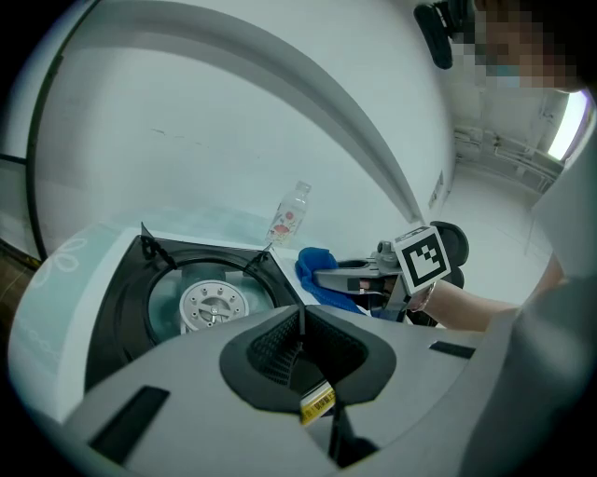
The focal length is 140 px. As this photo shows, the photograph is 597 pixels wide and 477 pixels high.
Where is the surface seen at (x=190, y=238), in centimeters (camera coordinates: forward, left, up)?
(18.0, 16.1, -0.2)

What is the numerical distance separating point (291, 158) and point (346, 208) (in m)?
0.539

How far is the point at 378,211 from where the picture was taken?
47.53 inches

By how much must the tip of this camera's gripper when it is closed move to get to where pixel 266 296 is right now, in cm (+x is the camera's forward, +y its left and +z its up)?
(5.1, 4.8, -1.9)

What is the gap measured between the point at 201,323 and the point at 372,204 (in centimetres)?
129.7

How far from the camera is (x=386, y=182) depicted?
1080 millimetres

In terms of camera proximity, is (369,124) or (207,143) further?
(369,124)

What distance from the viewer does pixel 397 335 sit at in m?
0.055

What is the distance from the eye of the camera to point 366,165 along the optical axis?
2.922ft

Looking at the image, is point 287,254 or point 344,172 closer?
point 287,254

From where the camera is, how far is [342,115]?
636 mm

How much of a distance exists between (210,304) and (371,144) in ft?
3.695

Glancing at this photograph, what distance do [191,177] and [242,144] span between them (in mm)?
262

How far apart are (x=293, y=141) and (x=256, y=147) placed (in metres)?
0.188

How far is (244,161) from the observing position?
0.564 m

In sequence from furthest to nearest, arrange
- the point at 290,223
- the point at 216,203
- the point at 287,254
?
the point at 216,203 > the point at 290,223 > the point at 287,254

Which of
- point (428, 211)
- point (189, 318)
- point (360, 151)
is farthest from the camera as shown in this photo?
point (428, 211)

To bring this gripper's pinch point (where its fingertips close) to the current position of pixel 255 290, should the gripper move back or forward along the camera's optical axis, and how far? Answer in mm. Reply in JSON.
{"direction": "forward", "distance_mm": 53}

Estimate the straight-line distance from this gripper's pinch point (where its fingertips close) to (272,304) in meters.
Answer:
0.064

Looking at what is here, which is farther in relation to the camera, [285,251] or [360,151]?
[360,151]

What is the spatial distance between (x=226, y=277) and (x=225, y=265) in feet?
0.066

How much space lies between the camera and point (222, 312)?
0.120m

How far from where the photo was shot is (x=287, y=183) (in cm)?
70.8

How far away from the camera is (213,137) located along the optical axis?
1.495ft

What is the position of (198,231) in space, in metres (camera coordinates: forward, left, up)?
(0.347, 0.284, 0.017)

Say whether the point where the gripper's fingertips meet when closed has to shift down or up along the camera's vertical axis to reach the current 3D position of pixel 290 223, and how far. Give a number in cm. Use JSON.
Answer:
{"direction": "up", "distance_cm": 9.0}

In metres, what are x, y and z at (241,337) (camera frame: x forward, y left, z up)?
(0.060, 0.030, -0.052)
